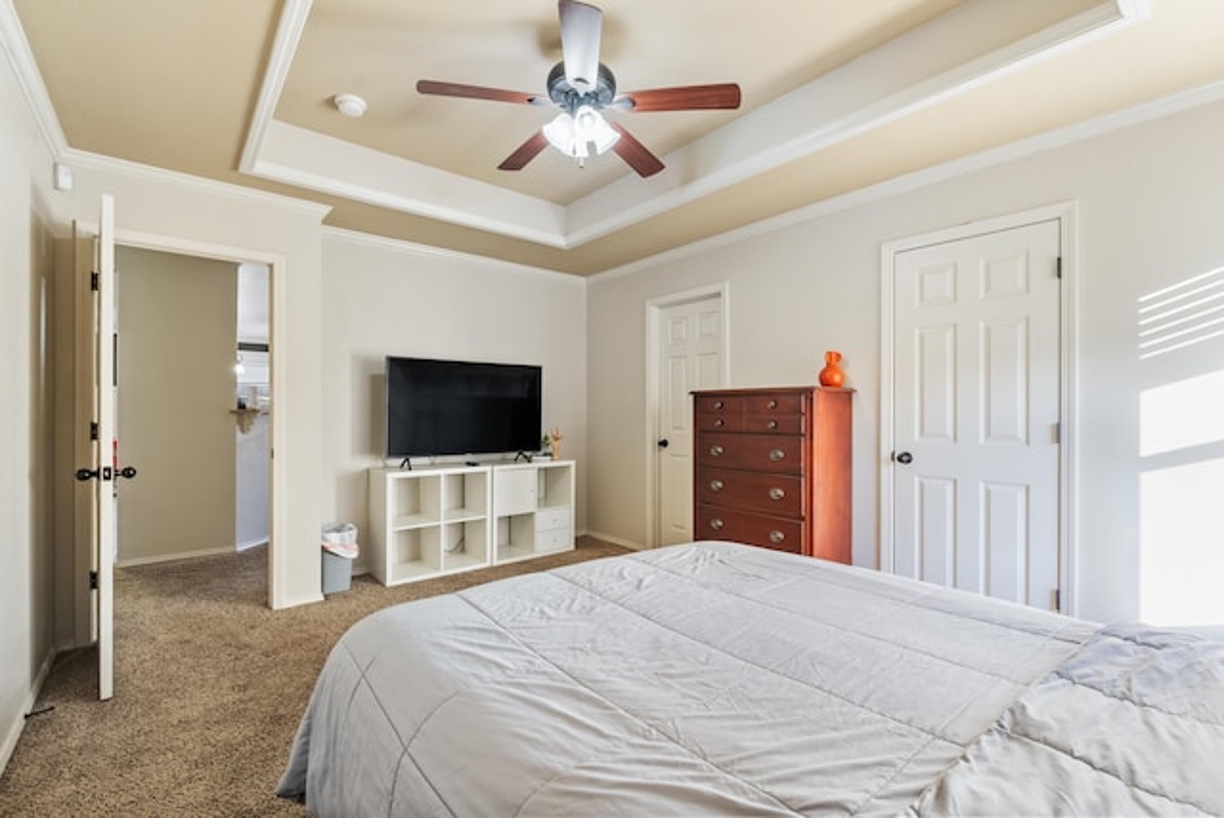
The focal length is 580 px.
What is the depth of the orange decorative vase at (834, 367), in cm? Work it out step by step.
Endpoints: (832, 350), (832, 388)
Real size ≈ 21.8 cm
Size in pixels = 388 - 350 = 38 px
Depth = focal length × real size / size in pixels = 580 × 21.8 / 38 = 332.7 cm
